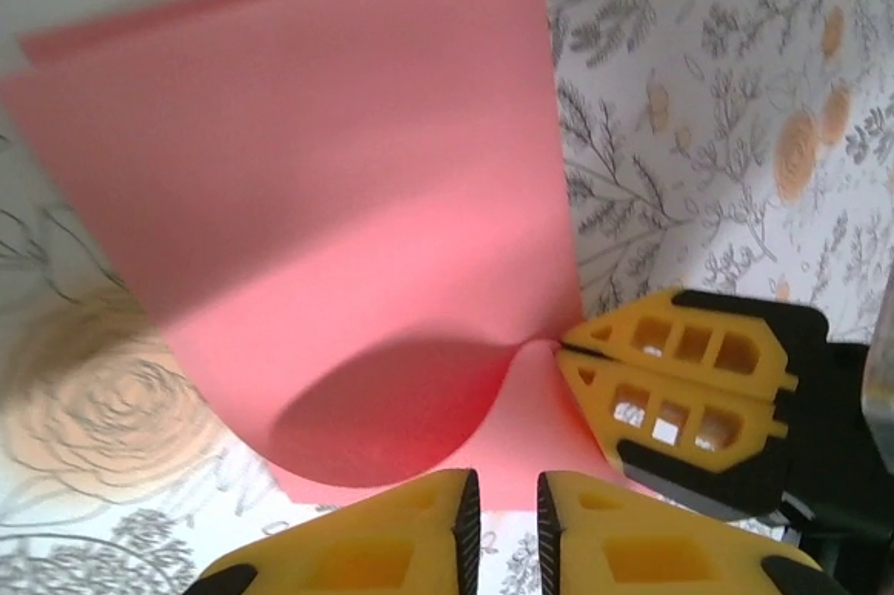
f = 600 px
Ignoring sideways offset, the paper near (330, 142) is ahead of the fingertips along the tool axis by 5 cm.
Looking through the wrist camera, the vertical separation between the gripper's forward line and the paper near (330, 142) is 4 cm up.
The off-center distance of the paper near (330, 142) from the gripper centerline is 4 cm left.
